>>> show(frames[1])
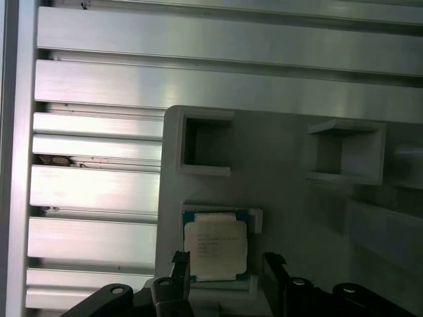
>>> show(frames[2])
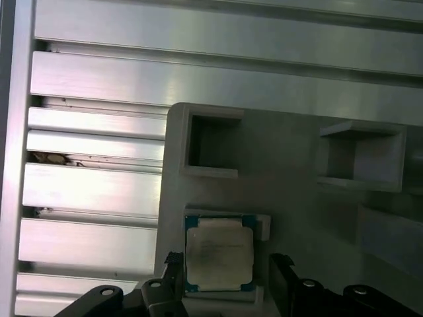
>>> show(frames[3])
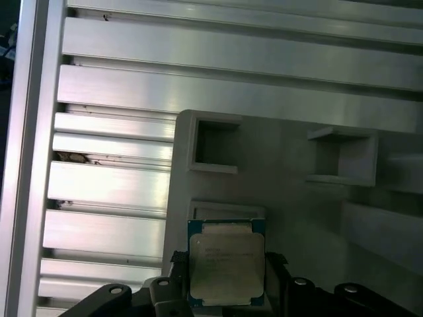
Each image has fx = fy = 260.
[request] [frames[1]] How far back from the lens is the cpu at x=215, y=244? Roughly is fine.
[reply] 179 mm
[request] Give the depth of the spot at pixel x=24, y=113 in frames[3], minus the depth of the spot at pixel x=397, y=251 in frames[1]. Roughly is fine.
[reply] 62 mm
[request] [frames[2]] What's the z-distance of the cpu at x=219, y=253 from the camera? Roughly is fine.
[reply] 168 mm
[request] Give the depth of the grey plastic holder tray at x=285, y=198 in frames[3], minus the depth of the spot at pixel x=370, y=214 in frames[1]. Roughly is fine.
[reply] 37 mm
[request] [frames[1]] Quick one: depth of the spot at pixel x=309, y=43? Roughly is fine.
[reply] 199 mm
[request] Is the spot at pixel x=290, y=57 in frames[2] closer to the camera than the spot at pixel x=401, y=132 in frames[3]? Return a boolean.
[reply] true
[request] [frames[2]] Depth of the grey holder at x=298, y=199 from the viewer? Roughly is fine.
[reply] 184 mm
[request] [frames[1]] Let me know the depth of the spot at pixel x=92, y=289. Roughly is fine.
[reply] 201 mm
